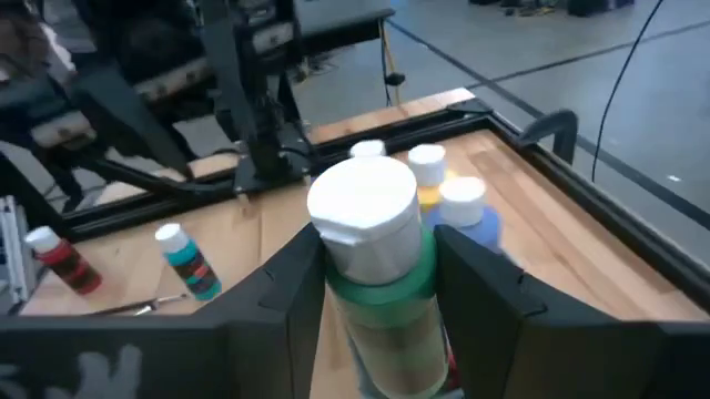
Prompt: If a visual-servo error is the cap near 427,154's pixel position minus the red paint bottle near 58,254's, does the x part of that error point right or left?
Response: right

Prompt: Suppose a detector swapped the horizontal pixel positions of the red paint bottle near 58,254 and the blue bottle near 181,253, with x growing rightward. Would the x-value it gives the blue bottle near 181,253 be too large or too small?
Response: too small

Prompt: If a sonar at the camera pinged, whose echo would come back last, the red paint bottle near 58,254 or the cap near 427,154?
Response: the red paint bottle

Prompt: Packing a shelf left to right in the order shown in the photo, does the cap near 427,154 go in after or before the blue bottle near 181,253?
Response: after

